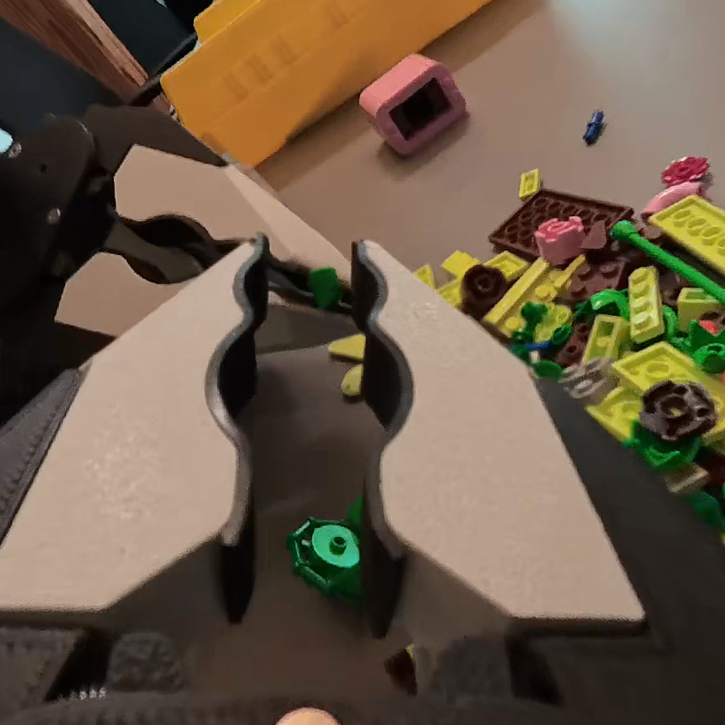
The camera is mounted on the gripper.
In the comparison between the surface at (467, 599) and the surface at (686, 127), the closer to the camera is the surface at (467, 599).
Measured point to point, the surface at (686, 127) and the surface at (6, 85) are 1357 millimetres apart.
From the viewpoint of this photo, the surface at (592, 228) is 221 millimetres away.
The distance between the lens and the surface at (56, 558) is 68 millimetres.
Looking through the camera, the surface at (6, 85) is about 1205 millimetres away.
